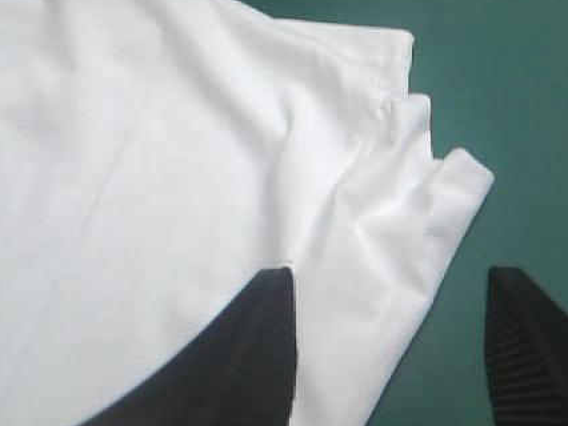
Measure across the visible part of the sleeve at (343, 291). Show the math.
Physical size: about 6.5 cm
Edges: (293, 268), (418, 325)
Size in the image = sqrt((418 - 293)^2 + (325 - 268)^2) = 137 px
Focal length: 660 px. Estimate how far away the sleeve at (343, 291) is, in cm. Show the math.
Distance = focal length * physical size / size in the image = 660 * 6.5 / 137 = 31.3 cm
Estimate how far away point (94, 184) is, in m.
0.335
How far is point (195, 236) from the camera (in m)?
0.323
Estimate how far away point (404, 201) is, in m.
0.332
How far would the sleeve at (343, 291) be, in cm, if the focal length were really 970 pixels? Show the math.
Distance = focal length * physical size / size in the image = 970 * 6.5 / 137 = 46.0 cm
